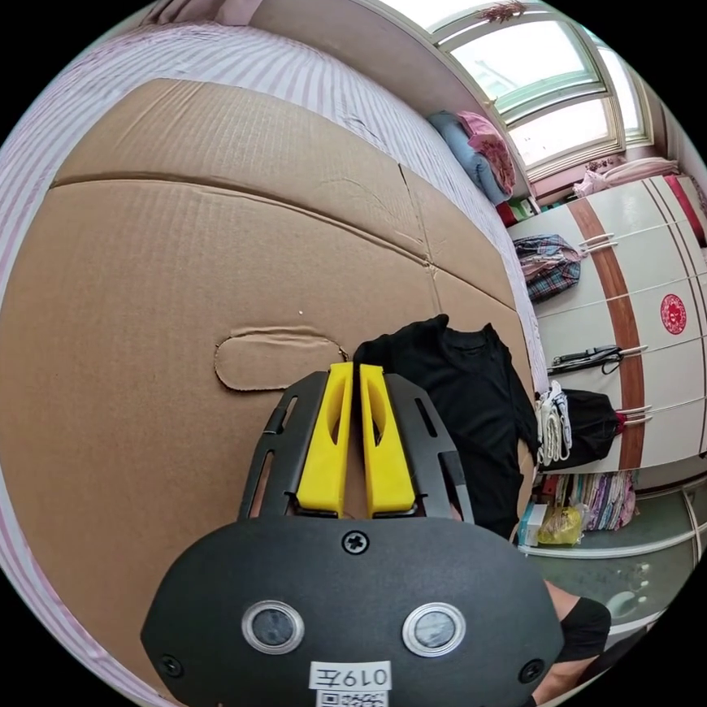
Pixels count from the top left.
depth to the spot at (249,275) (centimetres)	19.1
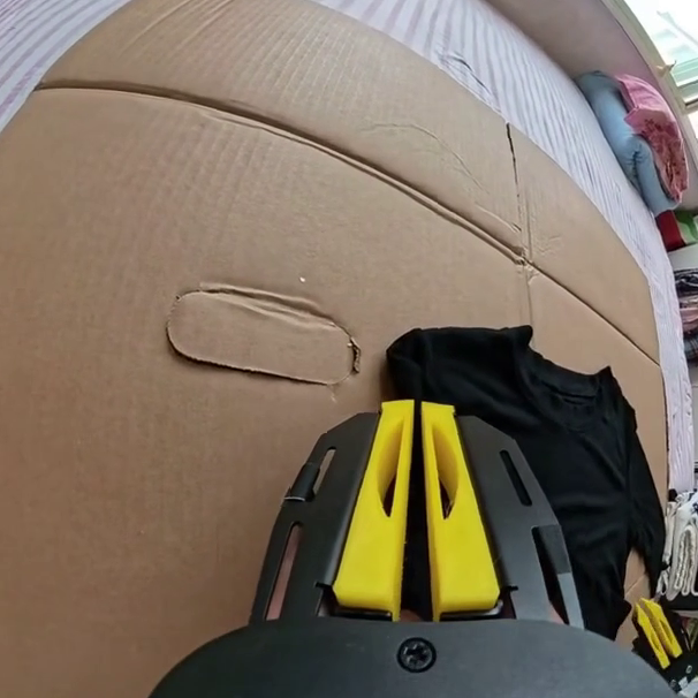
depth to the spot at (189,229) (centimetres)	20.5
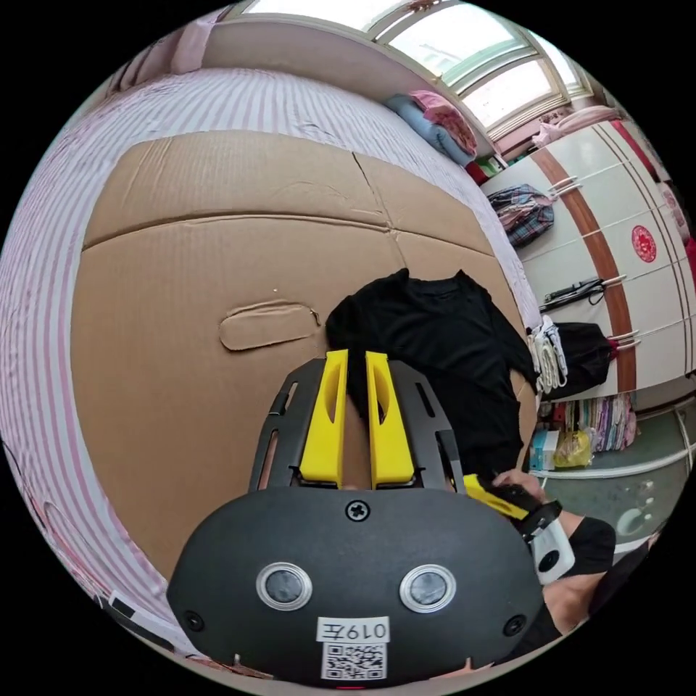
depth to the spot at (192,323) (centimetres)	19.6
